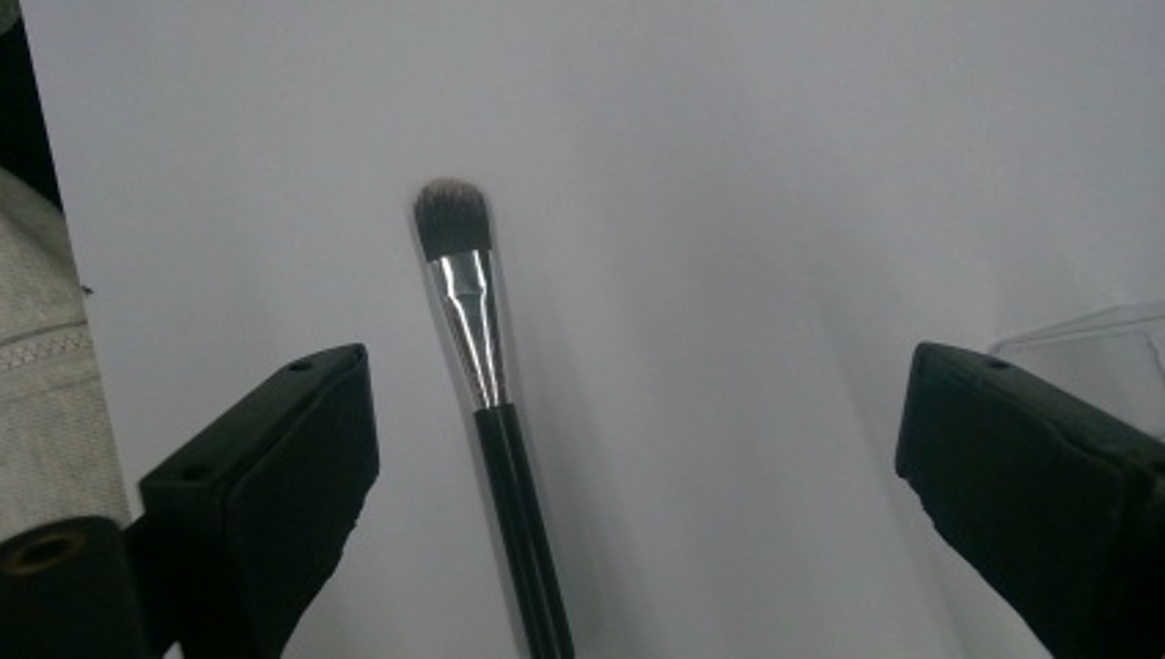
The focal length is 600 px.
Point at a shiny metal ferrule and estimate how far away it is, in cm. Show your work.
Pixel: (462, 270)
Edges: (459, 253), (489, 404)
Apparent size = √((489 - 459)² + (404 - 253)²) = 154 px
Actual size ≈ 4.6 cm
Distance from the camera = focal length · actual size / apparent size = 600 · 4.6 / 154 = 17.9 cm
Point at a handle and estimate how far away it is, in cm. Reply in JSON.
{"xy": [504, 451], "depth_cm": 17.0}
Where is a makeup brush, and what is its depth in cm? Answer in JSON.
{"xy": [451, 212], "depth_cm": 18.1}
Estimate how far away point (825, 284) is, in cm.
19.1
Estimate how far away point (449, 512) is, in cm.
17.1
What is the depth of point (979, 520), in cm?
7.9
